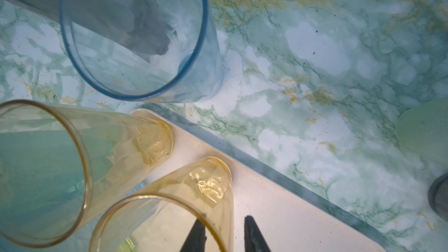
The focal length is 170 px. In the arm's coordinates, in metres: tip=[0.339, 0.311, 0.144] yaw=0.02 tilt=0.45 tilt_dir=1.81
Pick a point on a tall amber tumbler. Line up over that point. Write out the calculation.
Tall amber tumbler: at (29, 189)
Where the gripper would land: (220, 226)
Error right in the picture ~ -0.143 m
Error up in the picture ~ 0.009 m
Picture right, in the arm's axes = (cos(yaw), sin(yaw)) = (cos(0.02), sin(0.02)) = (1.000, 0.020)
Picture up, in the arm's axes = (-sin(yaw), cos(yaw)) = (-0.020, 1.000)
Move = error right * picture right + error up * picture up = -0.143 * (1.000, 0.020) + 0.009 * (-0.020, 1.000) = (-0.143, 0.006) m
Target = tip + move = (0.339, 0.311) + (-0.143, 0.006) = (0.196, 0.317) m
Length of the move = sqrt((-0.143)**2 + 0.006**2) = 0.143 m
Already lined up (within 0.02 m)? 0.143 >= 0.02, so no
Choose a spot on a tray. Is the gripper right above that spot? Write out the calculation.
Tray: at (320, 250)
Where the gripper would land: (220, 226)
Error right in the picture ~ 0.117 m
Error up in the picture ~ -0.096 m
Picture right, in the arm's axes = (cos(yaw), sin(yaw)) = (cos(0.02), sin(0.02)) = (1.000, 0.020)
Picture up, in the arm's axes = (-sin(yaw), cos(yaw)) = (-0.020, 1.000)
Move = error right * picture right + error up * picture up = 0.117 * (1.000, 0.020) + (-0.096) * (-0.020, 1.000) = (0.119, -0.094) m
Target = tip + move = (0.339, 0.311) + (0.119, -0.094) = (0.458, 0.217) m
Length of the move = sqrt(0.119**2 + (-0.094)**2) = 0.152 m
Lined up (within 0.02 m)? 0.152 >= 0.02, so no
